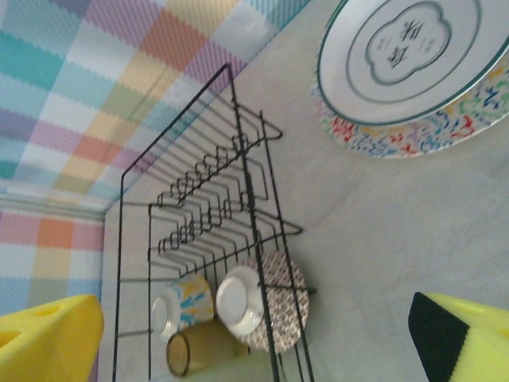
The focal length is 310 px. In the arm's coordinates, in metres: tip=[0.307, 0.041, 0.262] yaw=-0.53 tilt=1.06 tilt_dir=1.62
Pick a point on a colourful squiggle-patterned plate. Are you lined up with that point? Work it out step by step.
Colourful squiggle-patterned plate: at (483, 107)
Spot straight below the gripper: (467, 308)
Gap right in the image: about 0.052 m
Gap up in the image: about 0.162 m
Image right, in the arm's axes = (cos(yaw), sin(yaw)) = (cos(-0.53), sin(-0.53)) = (0.863, -0.506)
Image up, in the arm's axes = (-sin(yaw), cos(yaw)) = (0.506, 0.863)
Move = gap right * image right + gap up * image up = 0.052 * (0.863, -0.506) + 0.162 * (0.506, 0.863) = (0.127, 0.113) m
Target = tip + move = (0.307, 0.041) + (0.127, 0.113) = (0.434, 0.154) m
Distance to move = sqrt(0.127^2 + 0.113^2) = 0.170 m
Lined up (within 0.02 m)? 0.170 >= 0.02, so no
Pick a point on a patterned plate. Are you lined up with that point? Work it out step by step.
Patterned plate: at (285, 328)
Spot straight below the gripper: (467, 308)
Gap right in the image: about -0.161 m
Gap up in the image: about -0.017 m
Image right, in the arm's axes = (cos(yaw), sin(yaw)) = (cos(-0.53), sin(-0.53)) = (0.863, -0.506)
Image up, in the arm's axes = (-sin(yaw), cos(yaw)) = (0.506, 0.863)
Move = gap right * image right + gap up * image up = -0.161 * (0.863, -0.506) + (-0.017) * (0.506, 0.863) = (-0.148, 0.067) m
Target = tip + move = (0.307, 0.041) + (-0.148, 0.067) = (0.159, 0.108) m
Distance to move = sqrt((-0.148)^2 + 0.067^2) = 0.162 m
Lined up (within 0.02 m)? 0.162 >= 0.02, so no
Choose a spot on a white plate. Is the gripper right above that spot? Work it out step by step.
White plate: at (398, 59)
Spot straight below the gripper: (467, 308)
Gap right in the image: about -0.003 m
Gap up in the image: about 0.254 m
Image right, in the arm's axes = (cos(yaw), sin(yaw)) = (cos(-0.53), sin(-0.53)) = (0.863, -0.506)
Image up, in the arm's axes = (-sin(yaw), cos(yaw)) = (0.506, 0.863)
Move = gap right * image right + gap up * image up = -0.003 * (0.863, -0.506) + 0.254 * (0.506, 0.863) = (0.126, 0.221) m
Target = tip + move = (0.307, 0.041) + (0.126, 0.221) = (0.433, 0.262) m
Distance to move = sqrt(0.126^2 + 0.221^2) = 0.254 m
Lined up (within 0.02 m)? 0.254 >= 0.02, so no
